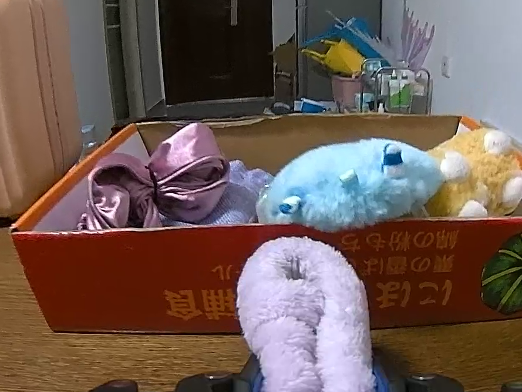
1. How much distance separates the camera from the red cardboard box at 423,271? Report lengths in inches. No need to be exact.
9in.
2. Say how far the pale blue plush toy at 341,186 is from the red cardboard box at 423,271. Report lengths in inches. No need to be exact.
3in.
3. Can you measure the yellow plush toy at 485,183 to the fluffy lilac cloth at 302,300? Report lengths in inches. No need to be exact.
6in.
